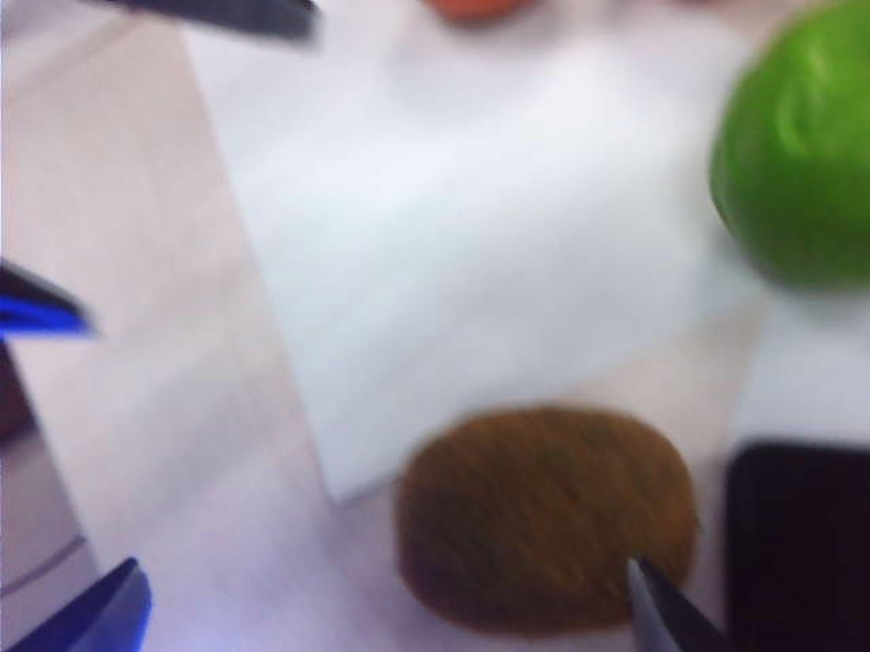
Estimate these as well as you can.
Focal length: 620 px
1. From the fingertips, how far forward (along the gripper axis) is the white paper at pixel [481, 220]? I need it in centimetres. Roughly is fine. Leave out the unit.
16
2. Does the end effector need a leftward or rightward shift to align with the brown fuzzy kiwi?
right
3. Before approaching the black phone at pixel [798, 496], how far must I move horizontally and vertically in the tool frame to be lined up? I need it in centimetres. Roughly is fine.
right by 10, down by 4
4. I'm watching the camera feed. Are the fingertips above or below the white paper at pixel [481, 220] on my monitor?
Below.
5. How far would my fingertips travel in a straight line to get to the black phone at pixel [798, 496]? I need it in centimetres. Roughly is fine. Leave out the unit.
11
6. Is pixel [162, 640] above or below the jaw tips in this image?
Below.
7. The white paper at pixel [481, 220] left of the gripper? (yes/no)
No.
